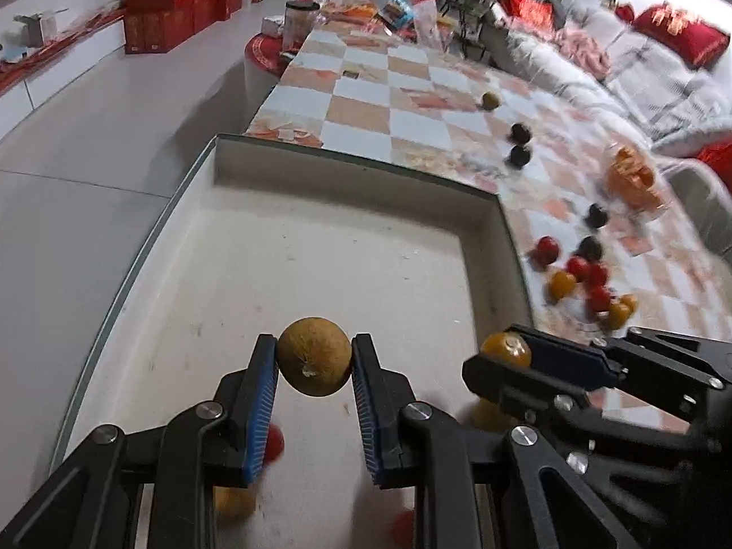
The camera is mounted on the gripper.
Which horizontal direction does the red tomato at [577, 264] take toward the shallow white tray at [272, 234] in this image, right or left?
Options: left | right
Answer: left
In the photo, is the tan round fruit at [313, 347] further right or further left than the red tomato at [577, 264]?
Options: right | left
Answer: left
Using the red tomato at [577, 264] as the baseline, is the tan round fruit at [313, 347] farther from the camera or closer to it?
Options: closer | farther
Answer: closer
Is the tan round fruit at [313, 347] too wide to fit in the gripper, which opens to 4 cm?
Options: No | Yes
Answer: No
